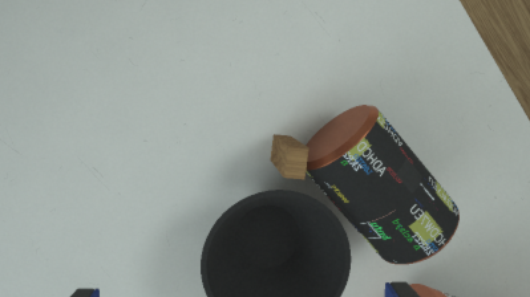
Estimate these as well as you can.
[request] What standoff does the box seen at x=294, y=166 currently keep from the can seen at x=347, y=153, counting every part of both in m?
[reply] 0.003 m
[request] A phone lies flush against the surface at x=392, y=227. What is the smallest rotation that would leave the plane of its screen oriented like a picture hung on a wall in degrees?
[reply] 61°
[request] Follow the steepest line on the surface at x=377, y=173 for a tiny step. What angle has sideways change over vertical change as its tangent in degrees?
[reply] 89°
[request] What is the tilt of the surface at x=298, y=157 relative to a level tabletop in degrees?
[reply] 0°
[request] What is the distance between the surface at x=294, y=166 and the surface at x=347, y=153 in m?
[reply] 0.038 m
